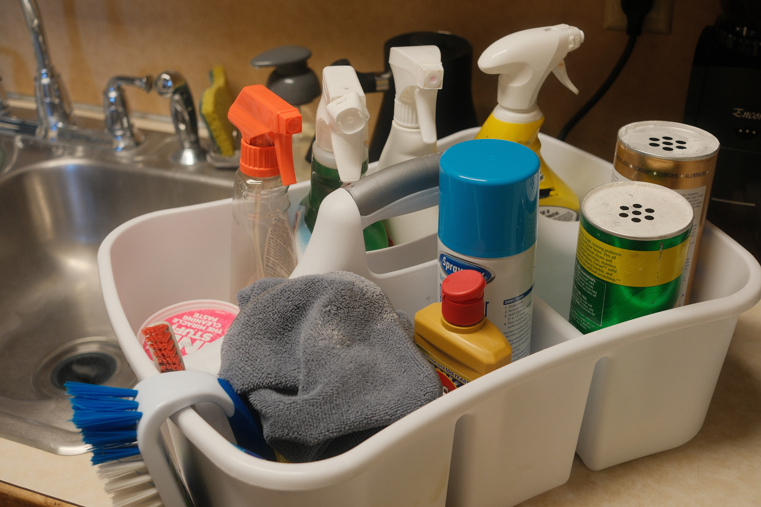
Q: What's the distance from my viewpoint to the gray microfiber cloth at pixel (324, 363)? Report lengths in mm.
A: Its depth is about 600 mm.
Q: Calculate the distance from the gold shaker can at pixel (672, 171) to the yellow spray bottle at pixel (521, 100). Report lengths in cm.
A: They're about 14.0 cm apart.
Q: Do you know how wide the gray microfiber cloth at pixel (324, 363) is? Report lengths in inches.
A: It measures about 5.6 in.
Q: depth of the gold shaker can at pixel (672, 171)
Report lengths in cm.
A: Looks like 66.9 cm.
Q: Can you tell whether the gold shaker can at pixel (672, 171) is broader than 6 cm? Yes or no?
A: yes
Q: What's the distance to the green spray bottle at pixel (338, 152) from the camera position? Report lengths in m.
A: That's 0.695 m.
